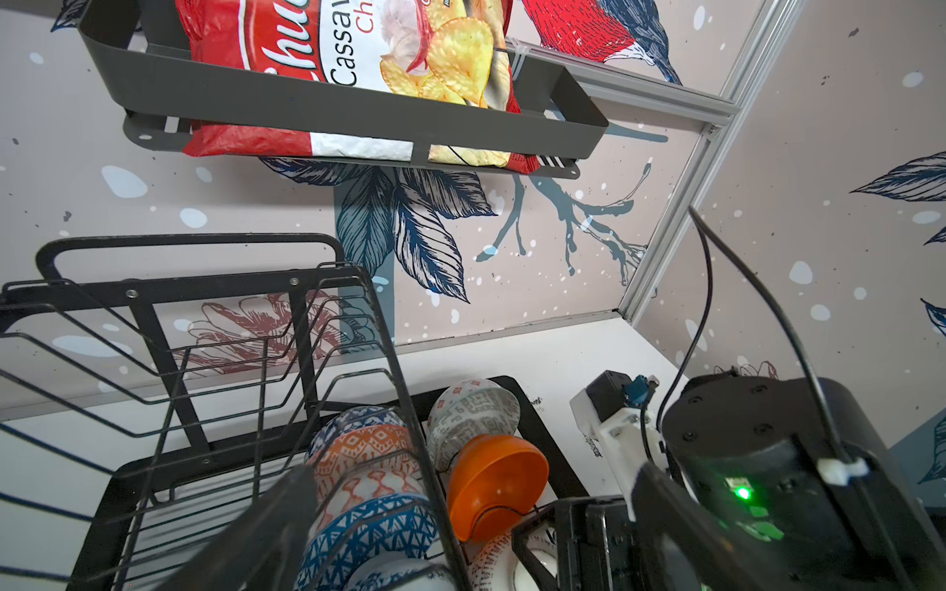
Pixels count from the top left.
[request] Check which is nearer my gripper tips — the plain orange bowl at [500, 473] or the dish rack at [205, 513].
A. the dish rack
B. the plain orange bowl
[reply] B
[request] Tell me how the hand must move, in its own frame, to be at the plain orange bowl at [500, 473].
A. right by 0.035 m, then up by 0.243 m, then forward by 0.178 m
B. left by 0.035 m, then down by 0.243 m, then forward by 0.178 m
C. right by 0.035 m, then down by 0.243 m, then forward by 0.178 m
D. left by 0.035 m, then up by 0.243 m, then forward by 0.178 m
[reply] C
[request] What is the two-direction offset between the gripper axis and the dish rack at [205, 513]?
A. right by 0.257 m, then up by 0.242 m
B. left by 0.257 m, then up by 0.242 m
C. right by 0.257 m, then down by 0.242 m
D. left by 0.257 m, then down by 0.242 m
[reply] D
